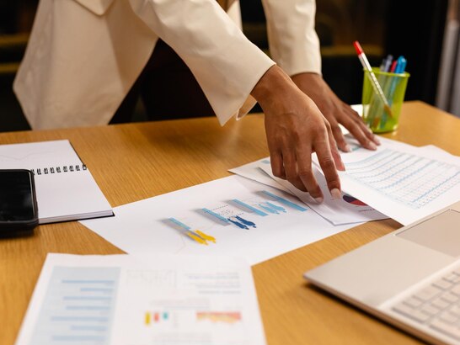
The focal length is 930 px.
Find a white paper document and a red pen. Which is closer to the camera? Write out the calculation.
White paper document: pixel (216, 221), depth ≈ 109.9 cm
Red pen: pixel (371, 77), depth ≈ 143.6 cm
Compare the depths: 109.9 < 143.6
Answer: white paper document
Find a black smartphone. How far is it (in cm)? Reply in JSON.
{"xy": [7, 203], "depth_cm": 107.1}
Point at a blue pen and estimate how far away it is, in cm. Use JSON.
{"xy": [394, 82], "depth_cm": 143.7}
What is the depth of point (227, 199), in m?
1.158
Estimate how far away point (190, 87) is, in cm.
162.3
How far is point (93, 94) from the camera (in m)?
1.520
